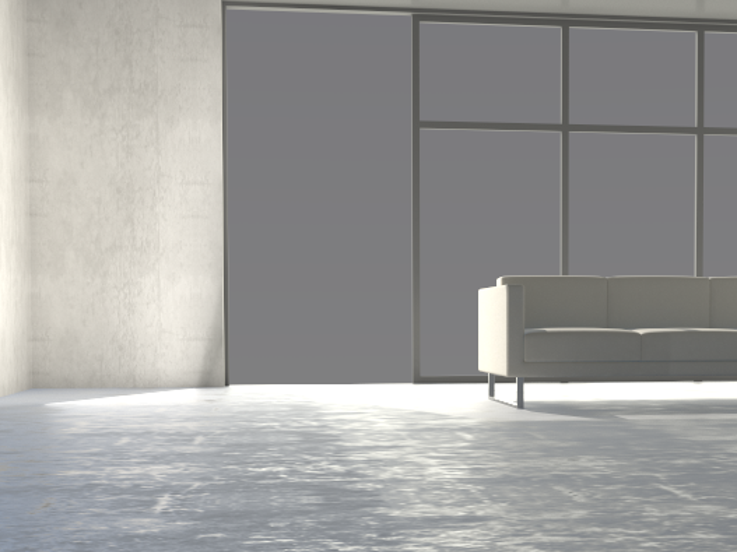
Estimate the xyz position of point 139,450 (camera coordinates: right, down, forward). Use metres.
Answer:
(-0.73, 0.56, 3.98)

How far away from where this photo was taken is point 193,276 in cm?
808

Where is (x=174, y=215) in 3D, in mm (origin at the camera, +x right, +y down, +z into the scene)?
(-1237, -377, 8085)

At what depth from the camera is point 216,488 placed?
3038mm

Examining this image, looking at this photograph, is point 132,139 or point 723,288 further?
point 132,139

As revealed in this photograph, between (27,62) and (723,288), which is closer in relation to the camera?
(723,288)

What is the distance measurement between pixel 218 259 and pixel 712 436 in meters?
4.42

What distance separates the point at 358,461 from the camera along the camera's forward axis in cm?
360

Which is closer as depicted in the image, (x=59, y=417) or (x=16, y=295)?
(x=59, y=417)

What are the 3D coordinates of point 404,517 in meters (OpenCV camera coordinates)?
(0.08, 0.50, 2.54)

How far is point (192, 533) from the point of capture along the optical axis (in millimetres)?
2383

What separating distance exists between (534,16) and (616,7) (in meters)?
0.54

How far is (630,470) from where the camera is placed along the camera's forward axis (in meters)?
3.33

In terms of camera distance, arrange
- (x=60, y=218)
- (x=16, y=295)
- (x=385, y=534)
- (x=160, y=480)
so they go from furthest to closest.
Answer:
1. (x=60, y=218)
2. (x=16, y=295)
3. (x=160, y=480)
4. (x=385, y=534)

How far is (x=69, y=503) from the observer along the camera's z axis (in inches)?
110

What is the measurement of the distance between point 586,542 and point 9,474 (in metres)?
1.78

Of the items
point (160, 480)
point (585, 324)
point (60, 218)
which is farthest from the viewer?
point (60, 218)

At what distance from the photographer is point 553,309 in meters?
6.45

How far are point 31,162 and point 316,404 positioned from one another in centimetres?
291

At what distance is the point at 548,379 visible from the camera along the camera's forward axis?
27.6 ft

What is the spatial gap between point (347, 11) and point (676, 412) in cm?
403

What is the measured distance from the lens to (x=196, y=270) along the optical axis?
26.5ft

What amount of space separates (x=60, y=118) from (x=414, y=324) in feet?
8.59
